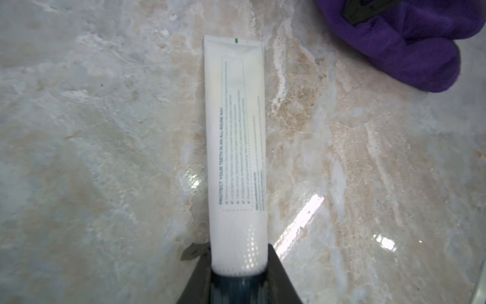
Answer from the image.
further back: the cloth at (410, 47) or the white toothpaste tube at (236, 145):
cloth
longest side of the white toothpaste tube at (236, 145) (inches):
5.8
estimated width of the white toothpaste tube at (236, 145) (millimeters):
34
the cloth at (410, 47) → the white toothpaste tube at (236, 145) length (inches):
6.7
